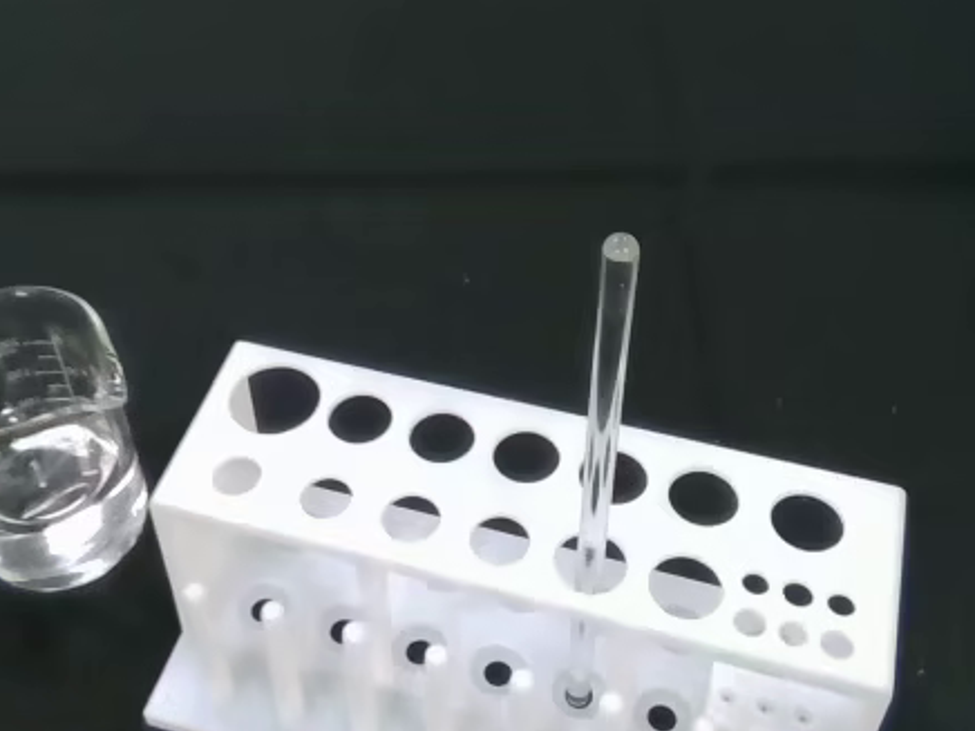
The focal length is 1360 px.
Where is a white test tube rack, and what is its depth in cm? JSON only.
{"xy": [365, 530], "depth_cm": 41.9}
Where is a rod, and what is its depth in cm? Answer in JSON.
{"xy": [618, 251], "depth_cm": 28.6}
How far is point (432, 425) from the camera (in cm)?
47.6
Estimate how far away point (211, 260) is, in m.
0.631
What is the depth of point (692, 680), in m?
0.468
